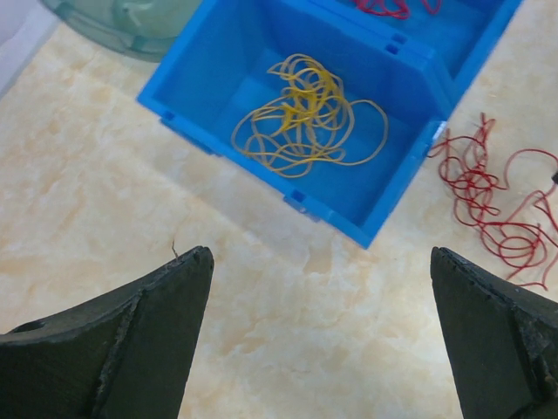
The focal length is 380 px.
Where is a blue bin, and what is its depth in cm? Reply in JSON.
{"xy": [212, 83], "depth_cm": 38.8}
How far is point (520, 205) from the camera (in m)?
0.38
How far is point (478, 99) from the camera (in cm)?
40.0
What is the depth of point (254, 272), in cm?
40.6
